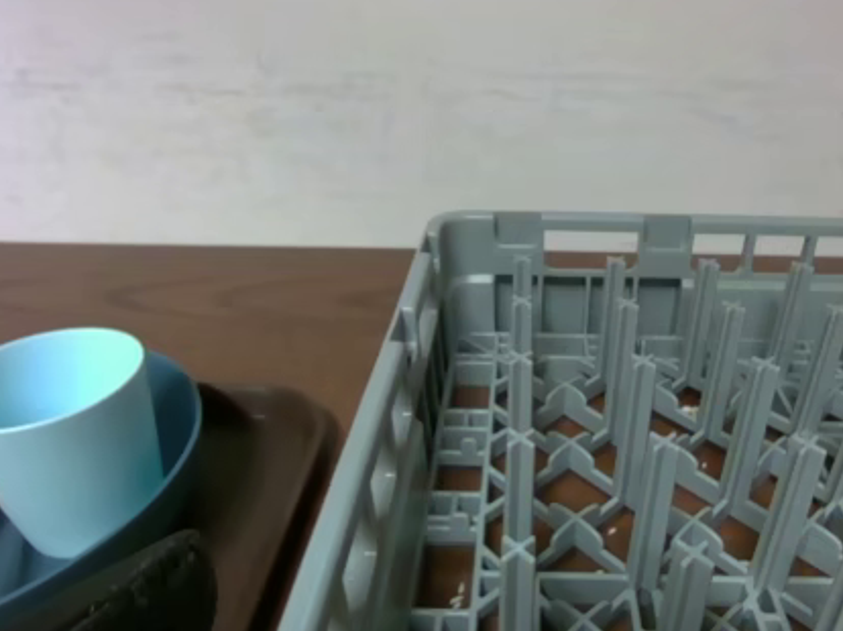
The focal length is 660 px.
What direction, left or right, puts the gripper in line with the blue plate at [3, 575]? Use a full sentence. Measured against the claw, the blue plate at [3, 575] lies left.
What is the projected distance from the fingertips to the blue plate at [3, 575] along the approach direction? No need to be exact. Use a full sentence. Measured along the approach axis, the fingertips are short of the blue plate at [3, 575] by 15 cm.
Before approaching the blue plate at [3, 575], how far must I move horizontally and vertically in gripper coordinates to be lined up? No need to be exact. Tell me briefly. Go 23 cm left and 14 cm down.
